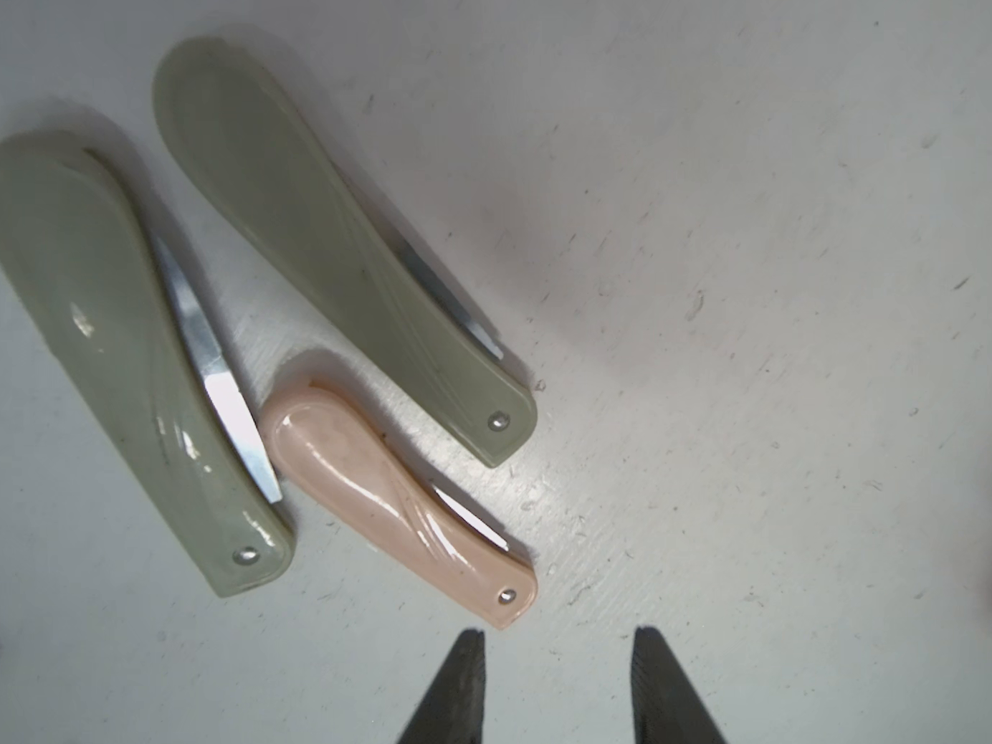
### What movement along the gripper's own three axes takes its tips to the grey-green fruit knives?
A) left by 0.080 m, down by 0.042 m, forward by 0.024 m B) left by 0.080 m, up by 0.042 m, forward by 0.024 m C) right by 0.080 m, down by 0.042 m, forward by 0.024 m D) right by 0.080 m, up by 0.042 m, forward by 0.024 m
B

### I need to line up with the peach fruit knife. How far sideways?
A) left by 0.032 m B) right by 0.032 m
A

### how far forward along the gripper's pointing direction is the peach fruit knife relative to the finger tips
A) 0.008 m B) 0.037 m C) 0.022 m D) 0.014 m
B

